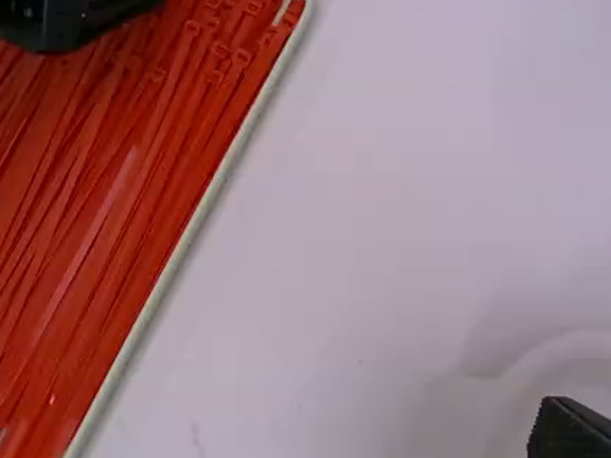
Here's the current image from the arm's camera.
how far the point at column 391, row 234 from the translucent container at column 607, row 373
0.108 m
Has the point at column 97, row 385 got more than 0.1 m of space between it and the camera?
yes
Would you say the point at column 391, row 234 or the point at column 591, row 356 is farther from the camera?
the point at column 391, row 234
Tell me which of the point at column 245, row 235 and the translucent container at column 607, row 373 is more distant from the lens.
the point at column 245, row 235
